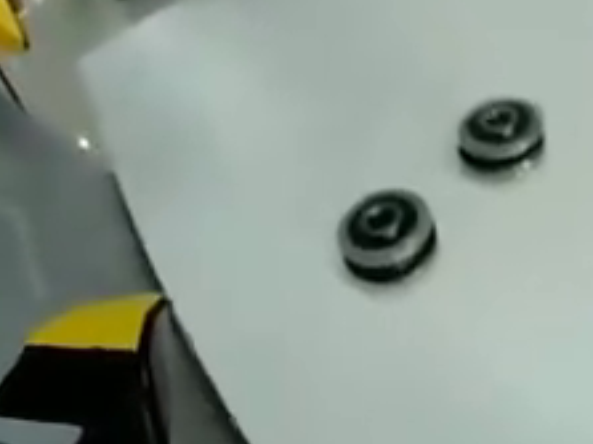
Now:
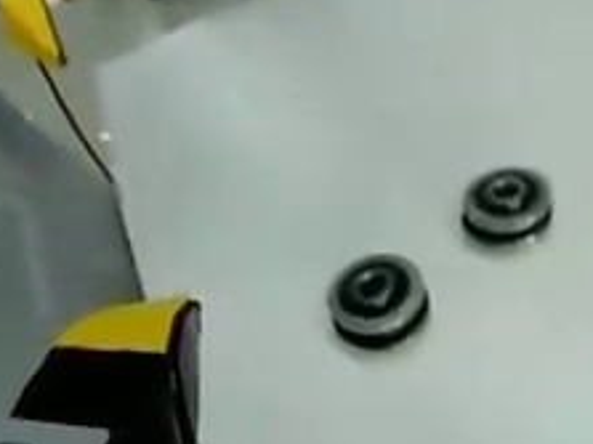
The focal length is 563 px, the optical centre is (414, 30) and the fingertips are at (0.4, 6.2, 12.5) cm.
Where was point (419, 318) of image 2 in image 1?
[428, 248]
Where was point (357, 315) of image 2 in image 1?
[367, 248]
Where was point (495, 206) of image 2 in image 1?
[489, 134]
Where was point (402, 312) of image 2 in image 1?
[411, 242]
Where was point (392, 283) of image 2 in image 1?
[400, 215]
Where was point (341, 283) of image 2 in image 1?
[350, 220]
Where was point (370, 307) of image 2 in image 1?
[380, 238]
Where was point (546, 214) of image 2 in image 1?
[538, 140]
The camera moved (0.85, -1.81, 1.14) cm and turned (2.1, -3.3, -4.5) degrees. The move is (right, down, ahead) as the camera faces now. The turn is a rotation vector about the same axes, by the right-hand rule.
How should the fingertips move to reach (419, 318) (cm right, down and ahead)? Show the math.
Match in image 1: (428, 248)
Lens distortion: too large to triangulate
Depth ≈ 21.4 cm
Right of the camera ≈ 0.2 cm
Down from the camera ≈ 12.1 cm
From the fingertips = (right, down, depth) − fingertips = (0.2, 12.1, 21.4) − (0.4, 6.2, 12.5) = (-0.2, 5.9, 8.9) cm
Would closing now pinch that exact spot? no
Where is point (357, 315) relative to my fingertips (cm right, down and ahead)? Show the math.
Match in image 1: (367, 248)
Lens distortion: too large to triangulate
Depth ≈ 20.9 cm
Right of the camera ≈ -2.3 cm
Down from the camera ≈ 11.7 cm
From the fingertips = (right, down, depth) − fingertips = (-2.3, 11.7, 20.9) − (0.4, 6.2, 12.5) = (-2.7, 5.5, 8.4) cm
Would closing now pinch that exact spot? no
